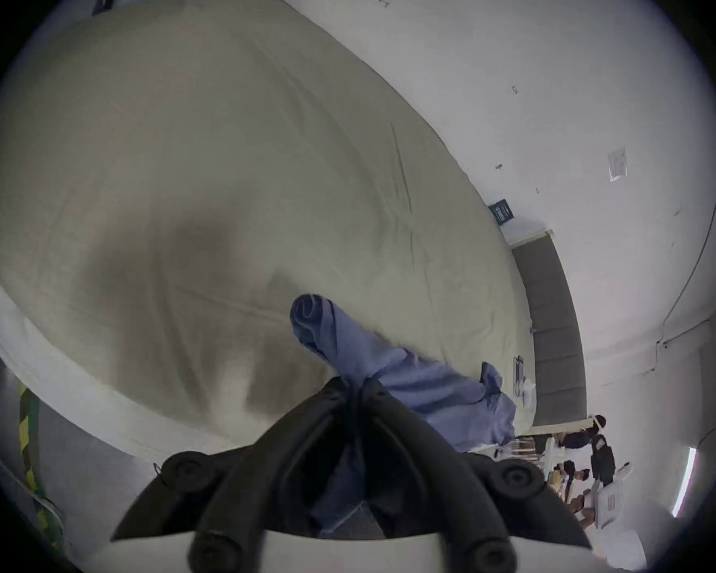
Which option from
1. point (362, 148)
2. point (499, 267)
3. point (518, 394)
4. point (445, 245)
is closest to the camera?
point (362, 148)

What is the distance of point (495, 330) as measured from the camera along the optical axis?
58.5cm

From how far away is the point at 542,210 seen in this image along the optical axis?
109.7 cm

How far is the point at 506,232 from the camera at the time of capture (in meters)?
1.315

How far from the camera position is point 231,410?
13.4 cm

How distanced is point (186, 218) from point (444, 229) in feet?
1.576

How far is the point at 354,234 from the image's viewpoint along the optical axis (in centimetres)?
26.8

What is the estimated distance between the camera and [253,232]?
0.181 m

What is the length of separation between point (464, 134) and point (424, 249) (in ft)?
3.071

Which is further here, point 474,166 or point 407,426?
point 474,166

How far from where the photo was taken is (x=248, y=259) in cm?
17.3

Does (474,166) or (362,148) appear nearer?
(362,148)

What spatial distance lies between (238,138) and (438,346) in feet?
1.263

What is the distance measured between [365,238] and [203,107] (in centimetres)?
25.1

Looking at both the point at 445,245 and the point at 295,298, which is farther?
the point at 445,245

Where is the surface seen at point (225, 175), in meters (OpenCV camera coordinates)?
(-0.120, -0.102, 0.171)

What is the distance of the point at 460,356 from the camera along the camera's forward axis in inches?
15.41

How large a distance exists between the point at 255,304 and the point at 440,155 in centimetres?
85.1

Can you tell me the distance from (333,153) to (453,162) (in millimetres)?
860

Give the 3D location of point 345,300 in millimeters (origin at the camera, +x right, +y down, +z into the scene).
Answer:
(-13, 15, 234)

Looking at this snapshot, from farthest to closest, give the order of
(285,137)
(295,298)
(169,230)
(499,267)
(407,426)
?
(499,267) > (285,137) > (295,298) > (169,230) > (407,426)

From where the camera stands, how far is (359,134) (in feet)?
1.137

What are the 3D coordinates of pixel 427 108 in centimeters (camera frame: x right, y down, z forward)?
(32.3, -82.1, 82.1)
